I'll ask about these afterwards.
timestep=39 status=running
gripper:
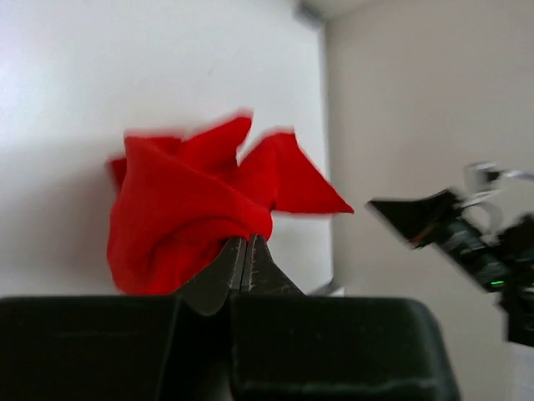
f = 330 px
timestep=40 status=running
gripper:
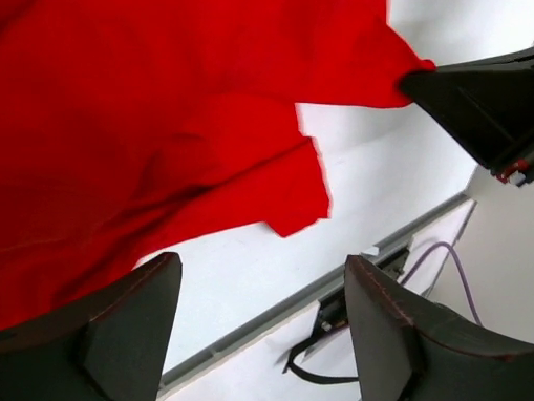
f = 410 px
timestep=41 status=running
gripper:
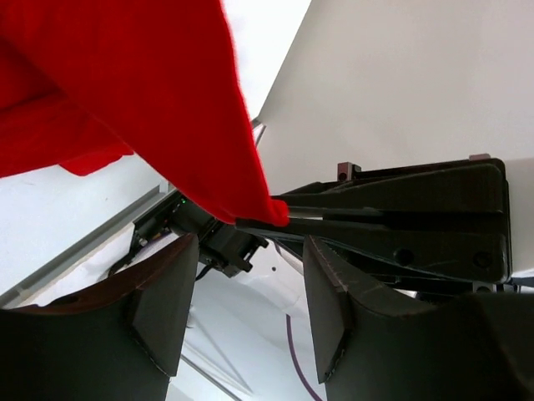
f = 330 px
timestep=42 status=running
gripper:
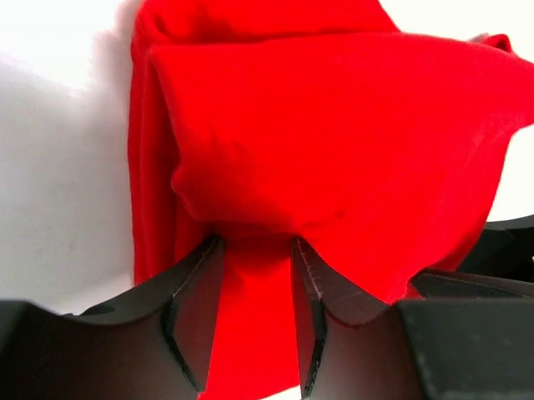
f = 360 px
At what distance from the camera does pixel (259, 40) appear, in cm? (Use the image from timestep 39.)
Around 67.0 centimetres.
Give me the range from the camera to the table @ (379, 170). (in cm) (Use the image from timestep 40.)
Around 41.4 centimetres.
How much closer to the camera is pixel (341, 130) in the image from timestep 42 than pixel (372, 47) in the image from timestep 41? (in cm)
39.1 centimetres.
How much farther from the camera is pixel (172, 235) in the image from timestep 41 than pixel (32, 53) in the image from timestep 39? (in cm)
18.4 centimetres.
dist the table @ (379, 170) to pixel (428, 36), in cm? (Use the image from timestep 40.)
Around 13.0 centimetres.
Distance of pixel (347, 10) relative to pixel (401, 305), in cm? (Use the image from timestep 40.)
Around 20.6 centimetres.
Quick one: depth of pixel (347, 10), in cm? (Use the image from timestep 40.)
Around 24.6 centimetres.
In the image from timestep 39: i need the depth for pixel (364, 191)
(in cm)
Around 85.0 centimetres.
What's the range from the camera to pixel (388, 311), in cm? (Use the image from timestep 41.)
Around 6.4 centimetres.
